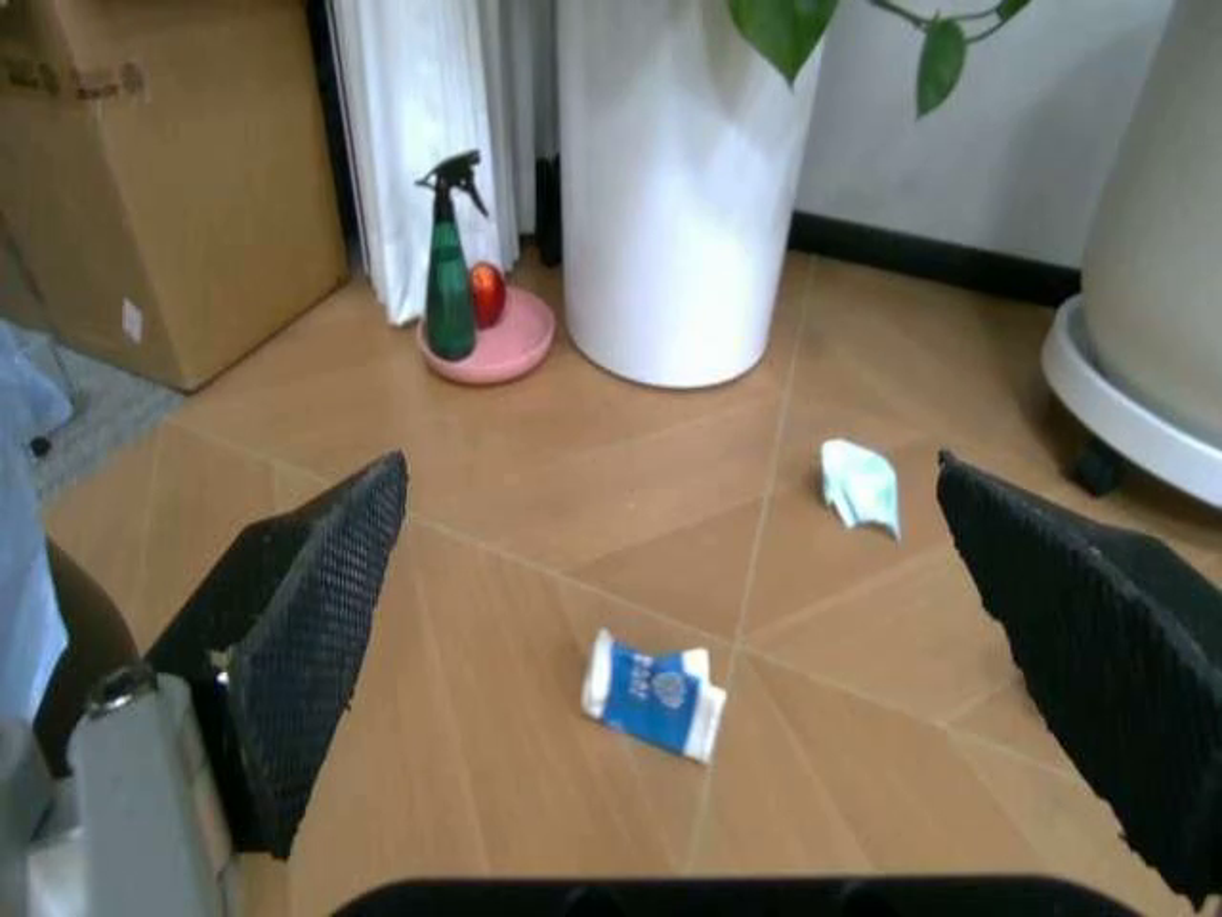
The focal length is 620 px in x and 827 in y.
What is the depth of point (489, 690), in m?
0.59
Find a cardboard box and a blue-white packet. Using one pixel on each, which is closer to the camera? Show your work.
Cardboard box: at (167, 190), depth ≈ 77.9 cm
Blue-white packet: at (659, 698), depth ≈ 54.0 cm
Comparison: 54.0 < 77.9
Answer: blue-white packet
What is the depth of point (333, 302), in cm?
105.4
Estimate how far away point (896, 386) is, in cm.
95.0
